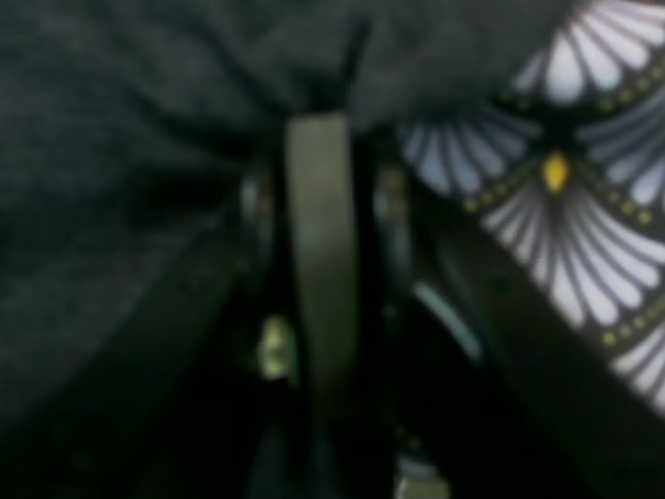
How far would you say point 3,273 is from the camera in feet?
0.38

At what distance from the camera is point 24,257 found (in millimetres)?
115

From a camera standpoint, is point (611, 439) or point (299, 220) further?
point (299, 220)

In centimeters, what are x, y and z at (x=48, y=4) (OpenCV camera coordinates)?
(-4.7, -4.1, 11.8)

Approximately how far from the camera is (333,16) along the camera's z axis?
0.11 m

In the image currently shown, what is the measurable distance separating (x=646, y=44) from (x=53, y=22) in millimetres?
93

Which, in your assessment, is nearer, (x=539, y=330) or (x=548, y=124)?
(x=539, y=330)

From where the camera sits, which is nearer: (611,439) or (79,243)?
(611,439)

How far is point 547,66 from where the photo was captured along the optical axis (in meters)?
0.10

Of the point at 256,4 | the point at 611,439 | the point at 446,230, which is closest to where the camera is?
the point at 611,439

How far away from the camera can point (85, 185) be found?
11.3cm

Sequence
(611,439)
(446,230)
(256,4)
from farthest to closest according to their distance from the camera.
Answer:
(256,4) > (446,230) > (611,439)

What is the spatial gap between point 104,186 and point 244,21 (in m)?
0.03

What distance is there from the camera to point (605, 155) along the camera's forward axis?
0.10m

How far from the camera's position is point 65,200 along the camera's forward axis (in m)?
0.11

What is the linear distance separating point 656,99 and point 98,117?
8.5 cm

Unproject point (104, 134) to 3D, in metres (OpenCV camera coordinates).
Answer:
(-0.036, -0.018, 0.113)

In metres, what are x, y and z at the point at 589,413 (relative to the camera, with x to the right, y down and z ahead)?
(0.023, 0.014, 0.063)

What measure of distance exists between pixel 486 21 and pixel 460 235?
0.118ft

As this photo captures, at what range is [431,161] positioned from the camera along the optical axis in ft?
0.34

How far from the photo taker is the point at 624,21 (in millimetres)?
103

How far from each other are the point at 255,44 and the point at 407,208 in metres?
0.04

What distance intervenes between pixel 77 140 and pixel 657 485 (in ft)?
0.31
